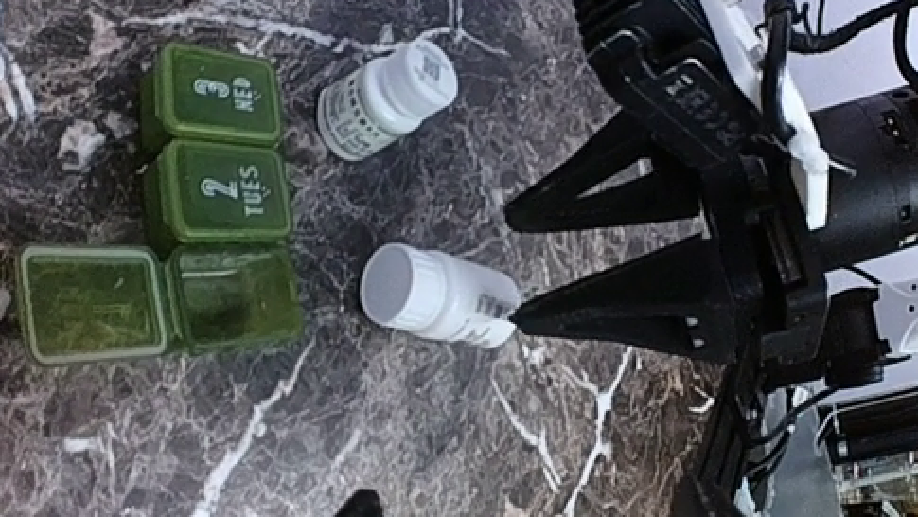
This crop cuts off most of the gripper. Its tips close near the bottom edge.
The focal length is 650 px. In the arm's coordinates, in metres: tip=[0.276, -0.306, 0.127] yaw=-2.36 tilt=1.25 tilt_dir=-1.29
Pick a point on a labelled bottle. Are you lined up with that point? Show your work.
Labelled bottle: at (383, 101)
Going straight down, the gripper lands at: (193, 497)
Gap right in the picture: about 0.024 m
Gap up in the picture: about 0.134 m
Picture right, in the arm's axes = (cos(yaw), sin(yaw)) = (cos(-2.36), sin(-2.36)) = (-0.710, -0.704)
Picture up, in the arm's axes = (-sin(yaw), cos(yaw)) = (0.704, -0.710)
Move = gap right * picture right + gap up * picture up = 0.024 * (-0.710, -0.704) + 0.134 * (0.704, -0.710) = (0.077, -0.112) m
Target = tip + move = (0.276, -0.306) + (0.077, -0.112) = (0.353, -0.418) m
Distance to move = sqrt(0.077^2 + (-0.112)^2) = 0.136 m
Lined up (within 0.02 m)? 0.136 >= 0.02, so no
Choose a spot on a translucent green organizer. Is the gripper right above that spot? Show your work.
Translucent green organizer: at (203, 93)
Going straight down, the gripper lands at: (193, 497)
Gap right in the picture: about -0.035 m
Gap up in the picture: about 0.105 m
Picture right, in the arm's axes = (cos(yaw), sin(yaw)) = (cos(-2.36), sin(-2.36)) = (-0.710, -0.704)
Picture up, in the arm's axes = (-sin(yaw), cos(yaw)) = (0.704, -0.710)
Move = gap right * picture right + gap up * picture up = -0.035 * (-0.710, -0.704) + 0.105 * (0.704, -0.710) = (0.099, -0.050) m
Target = tip + move = (0.276, -0.306) + (0.099, -0.050) = (0.375, -0.356) m
Distance to move = sqrt(0.099^2 + (-0.050)^2) = 0.111 m
Lined up (within 0.02 m)? 0.111 >= 0.02, so no
